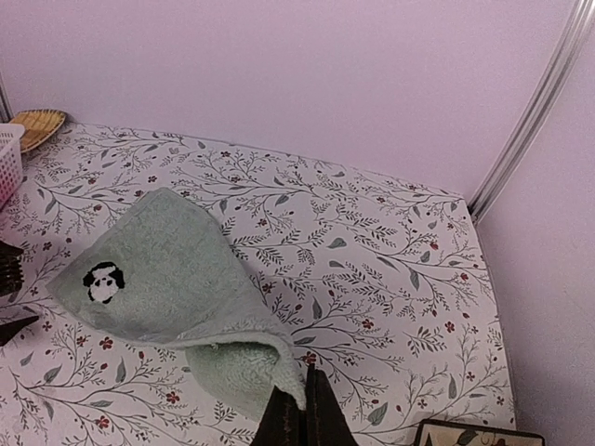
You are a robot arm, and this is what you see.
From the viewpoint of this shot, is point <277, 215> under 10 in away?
no
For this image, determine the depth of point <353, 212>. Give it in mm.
525 mm
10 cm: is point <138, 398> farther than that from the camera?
yes
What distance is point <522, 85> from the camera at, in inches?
16.7 in
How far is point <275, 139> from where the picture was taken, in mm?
590 mm
